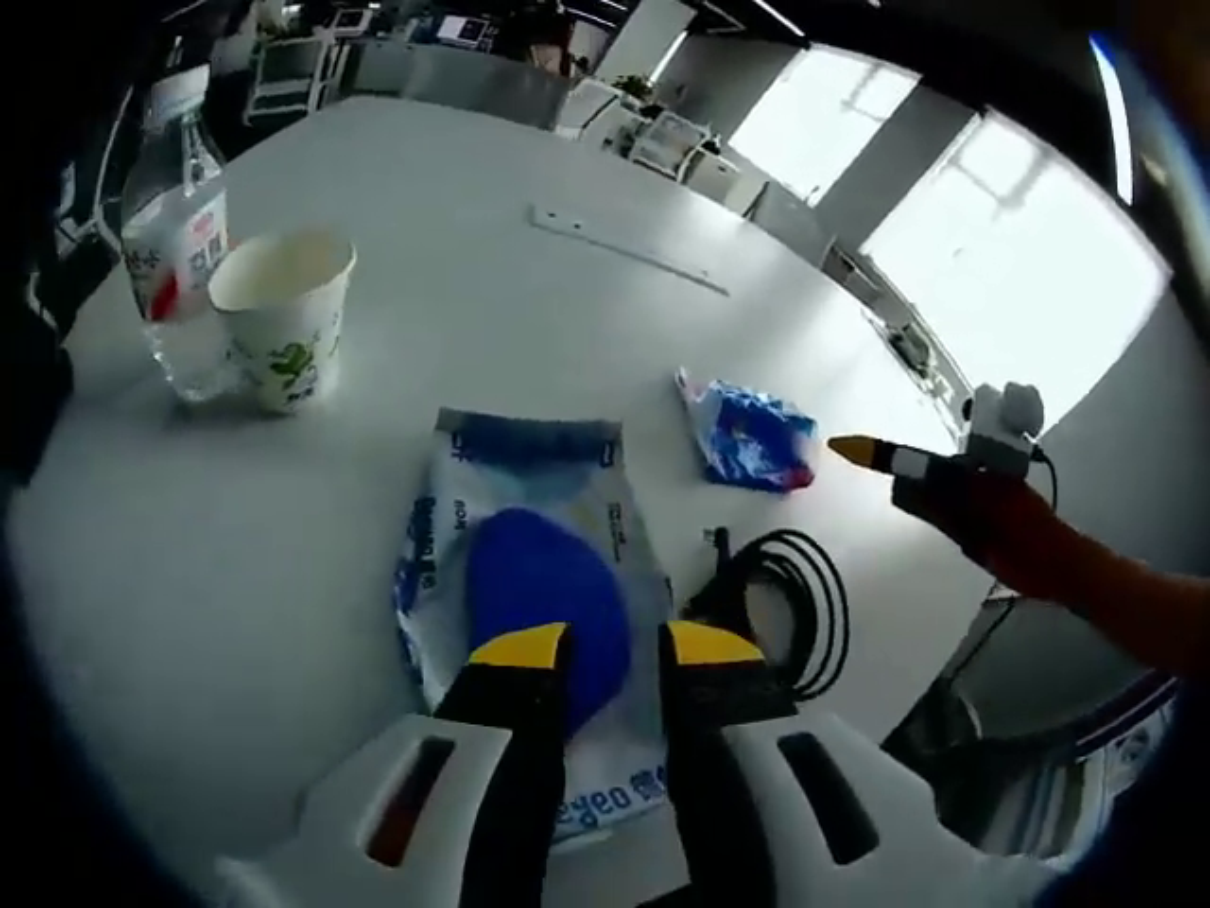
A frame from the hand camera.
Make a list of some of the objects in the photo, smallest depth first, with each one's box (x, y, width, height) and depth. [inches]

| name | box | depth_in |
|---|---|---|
| blue snack wrapper | [393, 409, 282, 433] | 8.3 |
| black coiled cable | [684, 528, 167, 174] | 10.1 |
| blue snack wrapper | [675, 369, 142, 123] | 12.3 |
| office chair | [628, 110, 83, 72] | 96.1 |
| office chair | [684, 151, 57, 57] | 106.7 |

